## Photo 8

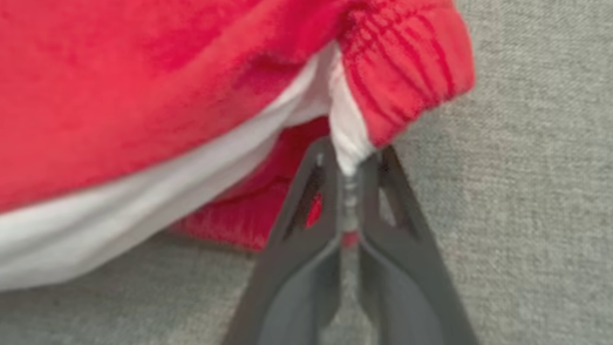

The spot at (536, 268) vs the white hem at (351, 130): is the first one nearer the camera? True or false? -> false
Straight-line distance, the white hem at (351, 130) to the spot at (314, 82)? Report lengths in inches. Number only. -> 0.5
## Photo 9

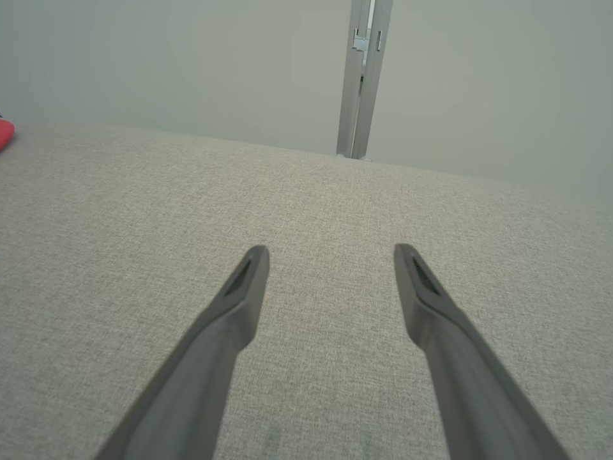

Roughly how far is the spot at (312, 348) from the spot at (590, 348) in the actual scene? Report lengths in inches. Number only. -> 7.5
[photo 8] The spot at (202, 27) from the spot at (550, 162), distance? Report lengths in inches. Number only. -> 3.1
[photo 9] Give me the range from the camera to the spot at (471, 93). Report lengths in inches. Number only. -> 24.7
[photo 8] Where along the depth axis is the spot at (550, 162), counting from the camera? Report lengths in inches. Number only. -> 4.9
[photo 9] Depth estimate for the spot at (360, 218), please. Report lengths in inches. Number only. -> 11.9
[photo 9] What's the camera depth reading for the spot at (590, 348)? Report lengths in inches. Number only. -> 8.0
